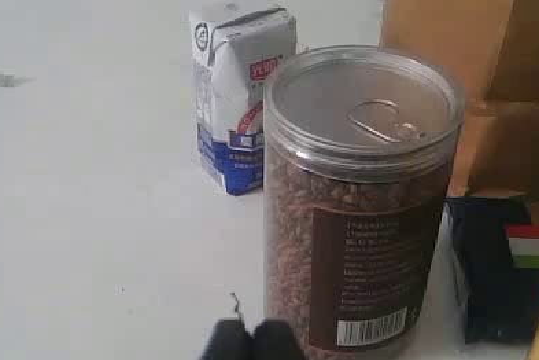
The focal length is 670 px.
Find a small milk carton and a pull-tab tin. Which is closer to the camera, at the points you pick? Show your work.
Small milk carton: at (239, 88), depth ≈ 35.2 cm
Pull-tab tin: at (362, 212), depth ≈ 24.0 cm
Comparison: 24.0 < 35.2
Closer to the camera: pull-tab tin
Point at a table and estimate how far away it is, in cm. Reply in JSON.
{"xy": [14, 275], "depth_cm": 35.0}
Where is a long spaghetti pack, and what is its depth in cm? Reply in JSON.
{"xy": [499, 280], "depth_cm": 31.0}
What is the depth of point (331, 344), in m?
0.290
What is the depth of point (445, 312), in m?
0.326
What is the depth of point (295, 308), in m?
0.286
